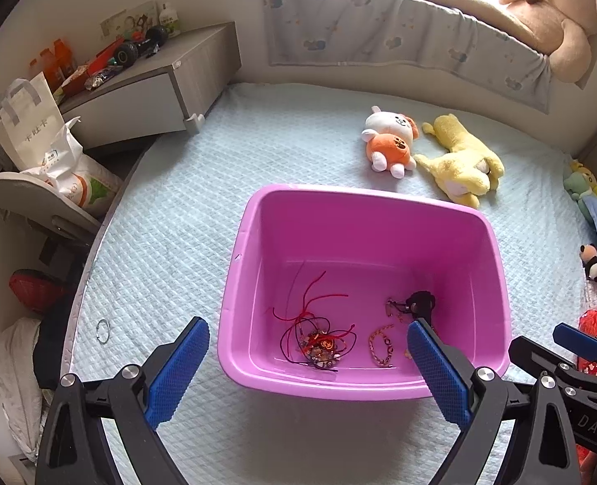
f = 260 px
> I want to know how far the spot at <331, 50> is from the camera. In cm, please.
Approximately 69.4 centimetres.
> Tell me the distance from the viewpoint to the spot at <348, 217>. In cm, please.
Around 36.8 centimetres.
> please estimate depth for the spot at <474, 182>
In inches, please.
The camera is 18.3 inches from the spot at <474, 182>.
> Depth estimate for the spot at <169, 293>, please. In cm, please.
45.6 centimetres from the camera.
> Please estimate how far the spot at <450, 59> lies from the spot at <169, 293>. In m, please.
1.103 metres
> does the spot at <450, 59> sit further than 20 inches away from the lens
yes
